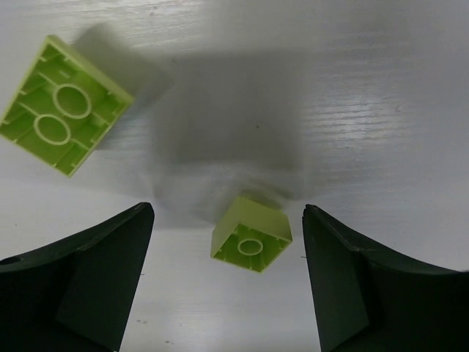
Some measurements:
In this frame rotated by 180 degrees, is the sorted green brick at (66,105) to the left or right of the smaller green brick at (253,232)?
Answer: Right.
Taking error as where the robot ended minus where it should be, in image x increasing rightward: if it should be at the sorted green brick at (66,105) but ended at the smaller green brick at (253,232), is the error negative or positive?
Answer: Positive.
